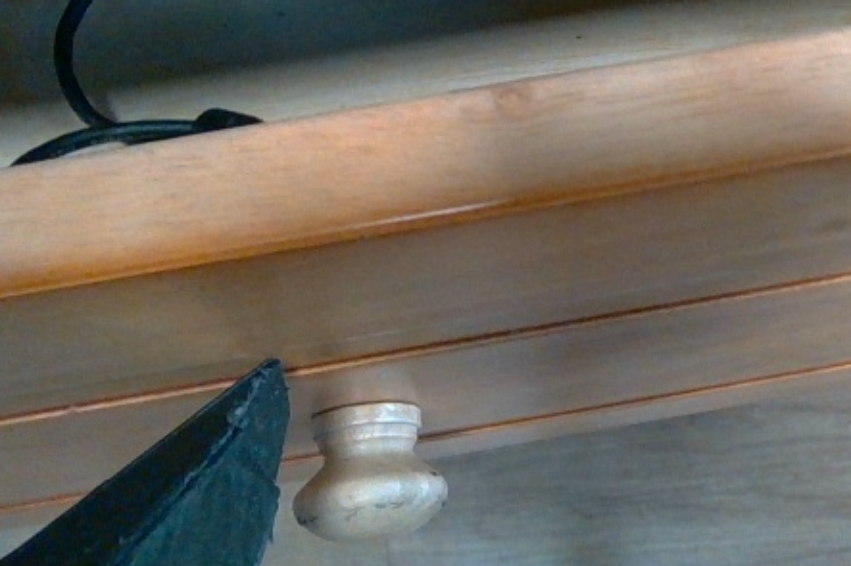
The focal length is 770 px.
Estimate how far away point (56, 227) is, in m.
0.072
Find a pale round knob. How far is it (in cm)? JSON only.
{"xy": [369, 469], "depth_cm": 11.5}
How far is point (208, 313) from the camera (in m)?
0.085
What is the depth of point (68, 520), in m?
0.070
